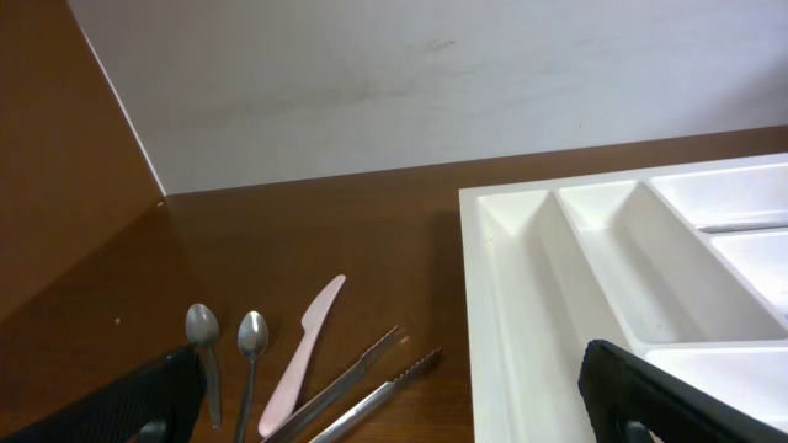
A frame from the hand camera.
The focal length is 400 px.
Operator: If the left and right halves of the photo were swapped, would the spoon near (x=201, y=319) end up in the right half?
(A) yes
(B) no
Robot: A
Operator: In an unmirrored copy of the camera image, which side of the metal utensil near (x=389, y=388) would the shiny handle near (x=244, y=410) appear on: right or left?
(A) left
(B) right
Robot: A
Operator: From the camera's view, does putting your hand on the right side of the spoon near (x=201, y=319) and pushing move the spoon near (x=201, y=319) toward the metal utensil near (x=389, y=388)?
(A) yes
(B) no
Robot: B
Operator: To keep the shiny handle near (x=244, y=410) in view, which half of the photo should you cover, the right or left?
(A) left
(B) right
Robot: B
